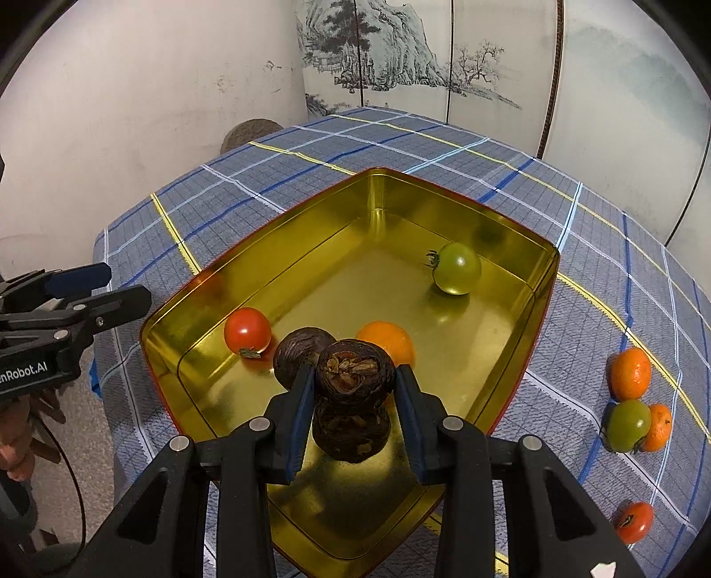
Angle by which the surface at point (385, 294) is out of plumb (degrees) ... 88°
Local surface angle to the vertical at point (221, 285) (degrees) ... 1°
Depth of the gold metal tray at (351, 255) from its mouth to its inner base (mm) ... 44mm
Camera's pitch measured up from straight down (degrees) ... 41°
